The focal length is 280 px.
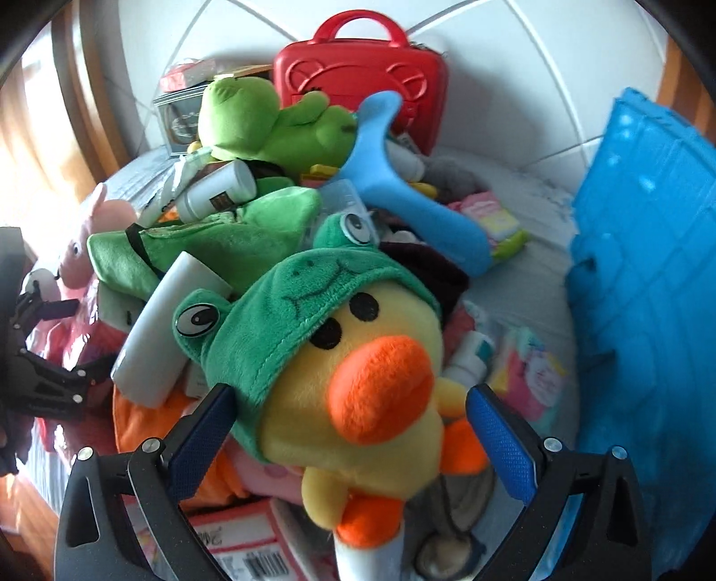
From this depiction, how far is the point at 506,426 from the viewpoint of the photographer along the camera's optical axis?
0.070 m

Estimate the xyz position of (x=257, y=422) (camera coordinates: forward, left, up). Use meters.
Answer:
(0.085, 0.034, -0.043)

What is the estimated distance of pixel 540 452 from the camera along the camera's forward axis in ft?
0.184

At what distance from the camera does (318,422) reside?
86 millimetres

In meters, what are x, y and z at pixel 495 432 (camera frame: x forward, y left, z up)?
(0.075, -0.047, -0.045)

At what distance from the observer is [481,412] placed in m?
0.086

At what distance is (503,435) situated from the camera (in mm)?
70

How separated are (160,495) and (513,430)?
0.323 ft

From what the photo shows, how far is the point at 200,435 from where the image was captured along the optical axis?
6.7cm

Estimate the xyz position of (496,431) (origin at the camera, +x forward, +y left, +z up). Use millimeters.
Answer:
(74, -47, -44)

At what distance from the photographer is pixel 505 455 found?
66 millimetres

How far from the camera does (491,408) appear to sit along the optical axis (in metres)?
0.081

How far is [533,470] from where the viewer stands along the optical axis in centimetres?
5.1
